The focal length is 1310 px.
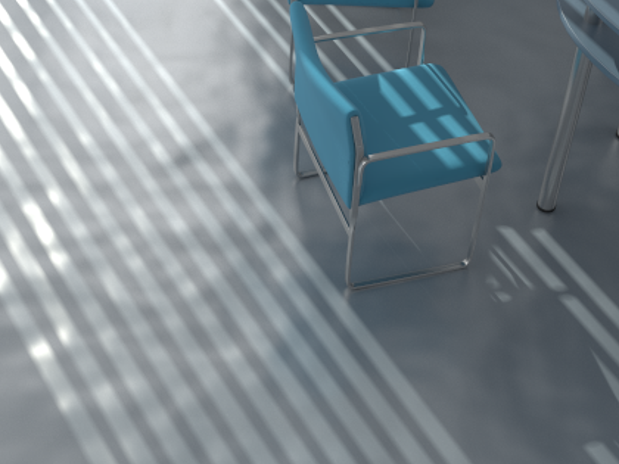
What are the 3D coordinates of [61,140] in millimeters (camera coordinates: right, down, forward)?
(-783, -293, 4259)

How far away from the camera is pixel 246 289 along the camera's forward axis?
12.7 feet

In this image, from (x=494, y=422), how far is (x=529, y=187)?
0.95 m

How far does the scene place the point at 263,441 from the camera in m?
3.51

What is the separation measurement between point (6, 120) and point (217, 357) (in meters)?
1.18

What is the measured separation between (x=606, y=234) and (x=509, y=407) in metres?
0.78

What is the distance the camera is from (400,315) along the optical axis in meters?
3.82

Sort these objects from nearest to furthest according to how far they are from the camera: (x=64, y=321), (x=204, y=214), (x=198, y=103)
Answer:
(x=64, y=321) → (x=204, y=214) → (x=198, y=103)

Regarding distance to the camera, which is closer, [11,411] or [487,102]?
[11,411]

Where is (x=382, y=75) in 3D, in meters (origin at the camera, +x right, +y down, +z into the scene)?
(0.22, -0.47, 3.95)

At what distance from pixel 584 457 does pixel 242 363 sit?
3.20ft

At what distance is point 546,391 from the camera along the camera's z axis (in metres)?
3.66

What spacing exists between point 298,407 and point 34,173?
119cm

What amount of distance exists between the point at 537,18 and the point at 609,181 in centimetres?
89

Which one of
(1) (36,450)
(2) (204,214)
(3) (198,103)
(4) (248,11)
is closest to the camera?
(1) (36,450)

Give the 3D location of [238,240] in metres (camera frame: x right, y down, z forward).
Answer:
(-0.21, 0.03, 4.00)

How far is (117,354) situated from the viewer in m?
3.68

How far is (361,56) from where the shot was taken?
15.2ft

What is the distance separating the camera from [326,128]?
3607 mm

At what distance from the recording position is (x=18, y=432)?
350 cm

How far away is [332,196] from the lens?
3816 mm

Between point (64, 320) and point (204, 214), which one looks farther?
point (204, 214)

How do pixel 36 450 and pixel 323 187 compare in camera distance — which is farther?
pixel 323 187
